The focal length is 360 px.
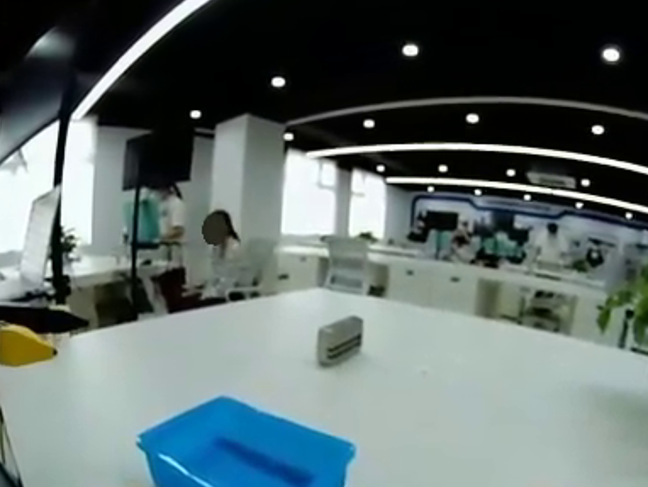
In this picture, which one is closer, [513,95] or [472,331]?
[472,331]

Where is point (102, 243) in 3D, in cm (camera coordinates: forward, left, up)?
(377.4, 265.8, 14.4)

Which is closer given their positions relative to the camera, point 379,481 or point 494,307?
point 379,481

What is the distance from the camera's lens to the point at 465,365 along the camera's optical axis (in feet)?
1.995

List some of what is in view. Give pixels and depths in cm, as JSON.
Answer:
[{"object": "container", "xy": [248, 469], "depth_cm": 28.9}]

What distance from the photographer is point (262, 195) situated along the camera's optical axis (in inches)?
166.58

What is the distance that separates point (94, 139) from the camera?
3.603m

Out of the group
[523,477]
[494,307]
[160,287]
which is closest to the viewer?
[523,477]

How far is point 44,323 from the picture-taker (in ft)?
0.880

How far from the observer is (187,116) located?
4.261 m

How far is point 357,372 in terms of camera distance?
22.27 inches

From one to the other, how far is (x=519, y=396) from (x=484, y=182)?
522.3 cm

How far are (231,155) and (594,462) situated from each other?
13.959ft

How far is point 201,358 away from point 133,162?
172.8 centimetres

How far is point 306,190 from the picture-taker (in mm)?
5677

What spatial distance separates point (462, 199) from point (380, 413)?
5431 mm

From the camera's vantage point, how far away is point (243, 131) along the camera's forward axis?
395.9 centimetres

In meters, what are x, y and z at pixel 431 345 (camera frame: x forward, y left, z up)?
(0.735, -0.236, -0.217)
